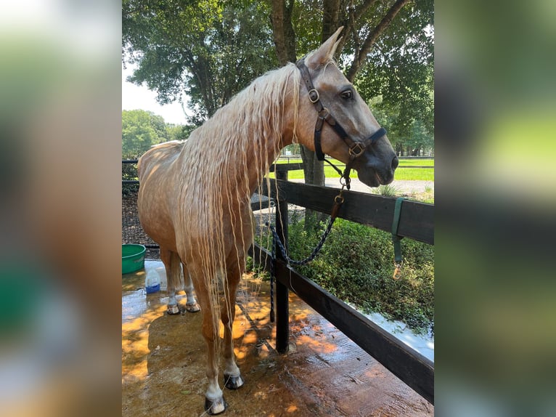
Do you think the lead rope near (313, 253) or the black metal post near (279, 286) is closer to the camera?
the lead rope

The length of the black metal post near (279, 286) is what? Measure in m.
1.41 m

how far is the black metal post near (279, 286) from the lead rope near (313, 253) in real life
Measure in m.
0.79 m

